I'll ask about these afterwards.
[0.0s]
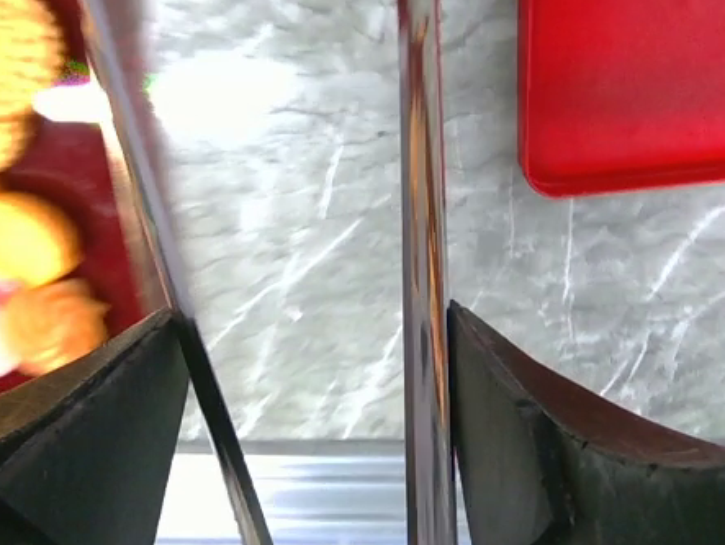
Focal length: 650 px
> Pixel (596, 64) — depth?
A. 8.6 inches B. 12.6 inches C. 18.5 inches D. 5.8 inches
A
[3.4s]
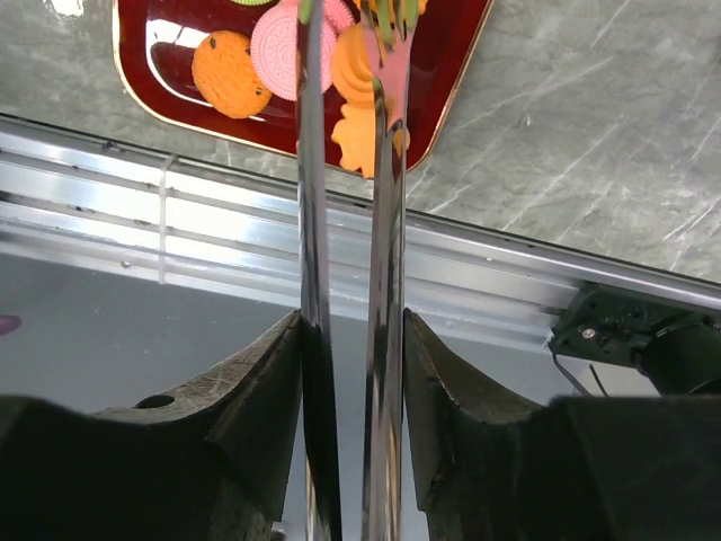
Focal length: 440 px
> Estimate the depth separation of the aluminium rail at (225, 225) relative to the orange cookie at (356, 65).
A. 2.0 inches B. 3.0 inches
B
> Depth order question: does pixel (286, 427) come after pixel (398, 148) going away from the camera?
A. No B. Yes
A
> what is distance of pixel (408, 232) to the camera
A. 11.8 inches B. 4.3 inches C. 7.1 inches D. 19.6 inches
A
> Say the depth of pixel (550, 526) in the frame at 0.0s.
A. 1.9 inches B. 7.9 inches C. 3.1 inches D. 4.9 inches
C
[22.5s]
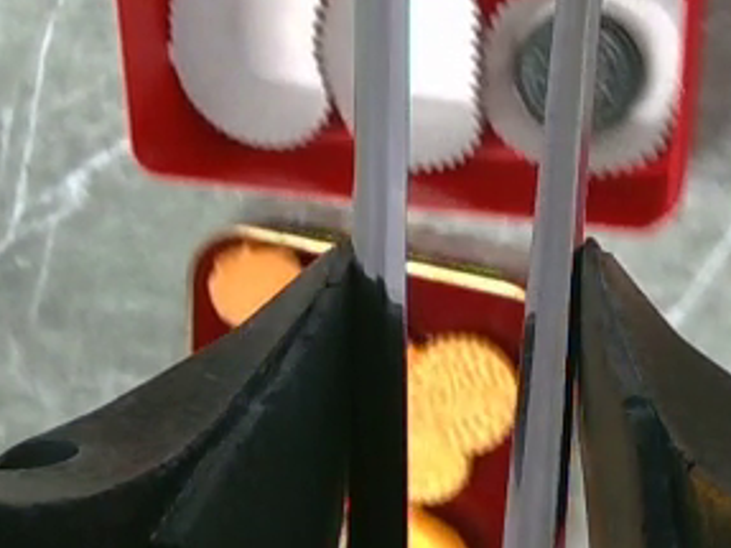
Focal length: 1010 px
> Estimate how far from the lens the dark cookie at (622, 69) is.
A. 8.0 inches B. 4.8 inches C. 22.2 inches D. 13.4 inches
D
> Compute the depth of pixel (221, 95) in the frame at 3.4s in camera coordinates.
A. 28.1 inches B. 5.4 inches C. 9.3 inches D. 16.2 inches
C
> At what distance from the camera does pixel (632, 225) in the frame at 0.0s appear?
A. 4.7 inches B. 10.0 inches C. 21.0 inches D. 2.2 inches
B
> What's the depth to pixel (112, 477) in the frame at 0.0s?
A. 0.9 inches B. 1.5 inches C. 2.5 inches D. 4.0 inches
D
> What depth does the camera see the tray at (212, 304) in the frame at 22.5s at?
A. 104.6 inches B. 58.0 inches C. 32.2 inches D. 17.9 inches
D
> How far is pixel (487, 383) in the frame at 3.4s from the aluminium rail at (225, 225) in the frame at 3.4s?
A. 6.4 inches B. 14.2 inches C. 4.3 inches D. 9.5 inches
D
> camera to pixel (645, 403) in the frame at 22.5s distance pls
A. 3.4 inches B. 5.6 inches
A
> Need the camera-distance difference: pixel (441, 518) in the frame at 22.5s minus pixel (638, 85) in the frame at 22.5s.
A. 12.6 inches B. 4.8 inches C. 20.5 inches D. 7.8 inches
B
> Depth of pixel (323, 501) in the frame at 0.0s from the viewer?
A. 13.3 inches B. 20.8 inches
A
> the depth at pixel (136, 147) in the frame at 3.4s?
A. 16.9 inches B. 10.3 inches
B
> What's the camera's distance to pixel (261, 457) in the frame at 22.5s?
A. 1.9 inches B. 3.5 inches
B
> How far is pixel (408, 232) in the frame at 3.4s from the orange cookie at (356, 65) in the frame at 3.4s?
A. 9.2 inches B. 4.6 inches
B
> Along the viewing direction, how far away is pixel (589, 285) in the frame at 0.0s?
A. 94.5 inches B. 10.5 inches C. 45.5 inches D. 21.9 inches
B
